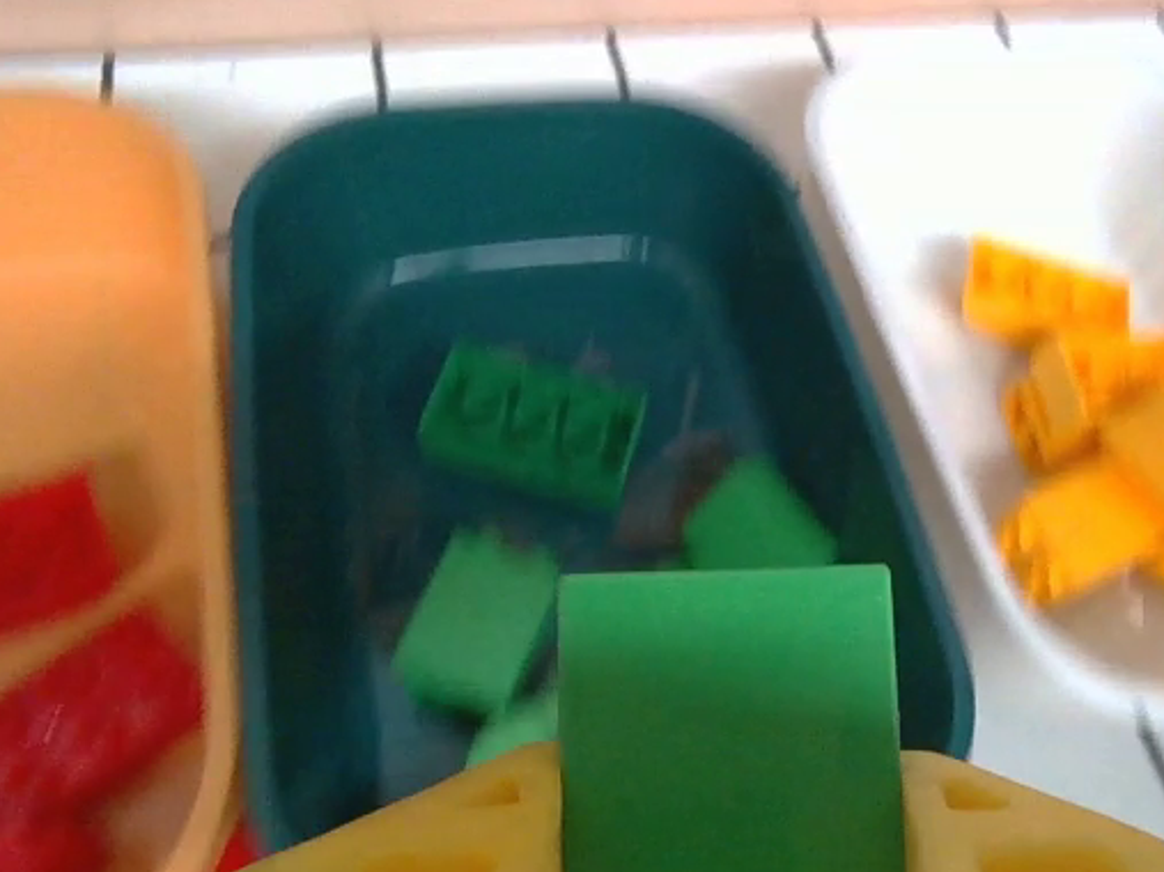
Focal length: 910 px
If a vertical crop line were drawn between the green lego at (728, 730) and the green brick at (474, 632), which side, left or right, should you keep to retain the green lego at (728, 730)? right
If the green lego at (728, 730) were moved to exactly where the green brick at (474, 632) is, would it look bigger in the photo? no
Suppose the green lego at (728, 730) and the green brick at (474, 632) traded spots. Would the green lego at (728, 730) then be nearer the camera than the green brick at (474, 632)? no
